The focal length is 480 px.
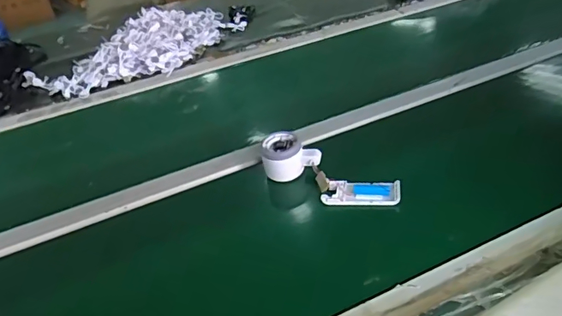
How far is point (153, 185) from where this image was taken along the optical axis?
72.2 centimetres

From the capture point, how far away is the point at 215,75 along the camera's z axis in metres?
0.993

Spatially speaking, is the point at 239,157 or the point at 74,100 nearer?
the point at 239,157

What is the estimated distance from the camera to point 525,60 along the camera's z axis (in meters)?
0.868

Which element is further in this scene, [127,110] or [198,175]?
[127,110]

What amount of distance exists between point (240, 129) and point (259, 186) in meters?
0.170

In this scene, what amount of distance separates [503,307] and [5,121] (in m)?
0.896

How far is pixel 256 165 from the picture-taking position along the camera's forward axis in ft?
2.385

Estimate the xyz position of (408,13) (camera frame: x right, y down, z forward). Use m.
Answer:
(0.299, -0.339, 1.104)

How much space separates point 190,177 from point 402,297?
373 millimetres

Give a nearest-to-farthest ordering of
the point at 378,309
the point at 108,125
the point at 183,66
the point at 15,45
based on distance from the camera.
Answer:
the point at 378,309, the point at 108,125, the point at 183,66, the point at 15,45

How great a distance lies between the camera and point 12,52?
1.137m

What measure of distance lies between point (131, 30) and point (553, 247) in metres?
0.893

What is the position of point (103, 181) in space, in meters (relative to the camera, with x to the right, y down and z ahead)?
(-0.272, 0.038, 0.760)

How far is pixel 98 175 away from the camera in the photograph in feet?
2.531

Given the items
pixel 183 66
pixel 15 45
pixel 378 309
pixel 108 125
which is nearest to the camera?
pixel 378 309

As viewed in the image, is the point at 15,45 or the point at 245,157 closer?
the point at 245,157

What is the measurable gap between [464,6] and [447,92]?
18.92 inches

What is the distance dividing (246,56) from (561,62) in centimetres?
62.7

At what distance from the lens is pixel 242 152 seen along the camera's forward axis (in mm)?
750

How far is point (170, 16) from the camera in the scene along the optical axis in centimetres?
111.8

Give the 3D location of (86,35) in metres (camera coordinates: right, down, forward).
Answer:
(-0.469, -0.297, 1.220)

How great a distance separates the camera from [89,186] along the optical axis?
2.468 ft
